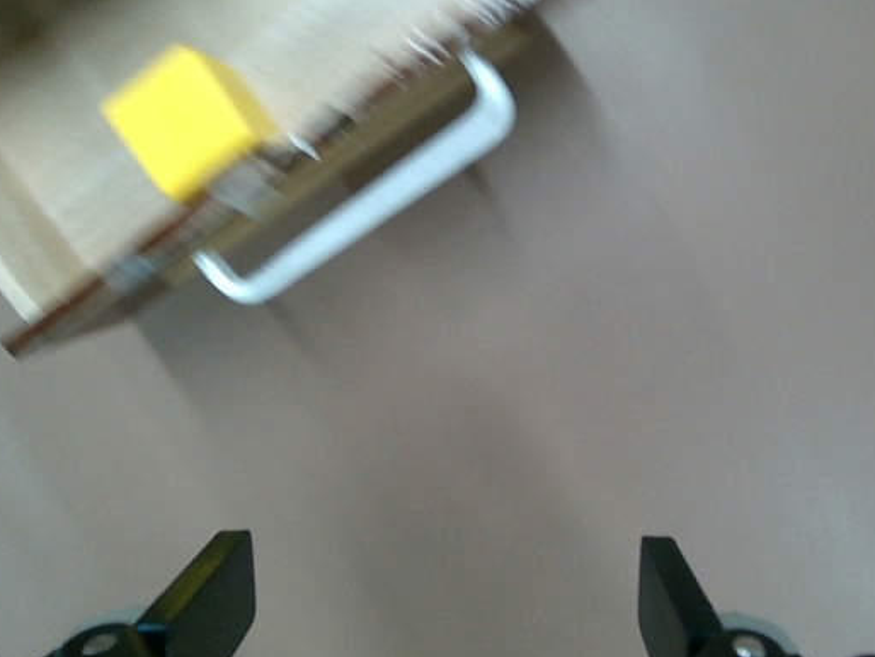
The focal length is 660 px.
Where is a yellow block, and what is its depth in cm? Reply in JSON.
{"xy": [188, 114], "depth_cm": 28.7}
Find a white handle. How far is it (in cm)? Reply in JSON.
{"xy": [486, 123], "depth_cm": 30.1}
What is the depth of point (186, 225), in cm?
29.5
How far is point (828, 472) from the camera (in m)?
0.454
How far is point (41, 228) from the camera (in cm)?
33.9
